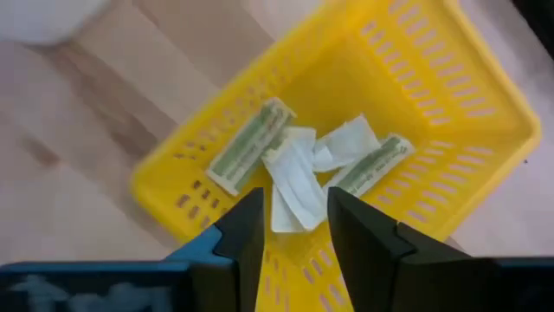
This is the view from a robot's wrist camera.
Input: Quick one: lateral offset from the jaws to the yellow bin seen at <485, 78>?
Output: Best guess: 8.8 cm to the right.
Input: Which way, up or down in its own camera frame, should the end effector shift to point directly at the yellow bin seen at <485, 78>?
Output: Up, in its own frame.
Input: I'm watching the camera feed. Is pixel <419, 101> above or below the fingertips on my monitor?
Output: In the picture, pixel <419, 101> is above the fingertips.
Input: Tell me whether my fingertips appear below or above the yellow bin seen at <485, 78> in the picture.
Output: The fingertips appear below the yellow bin seen at <485, 78> in the picture.
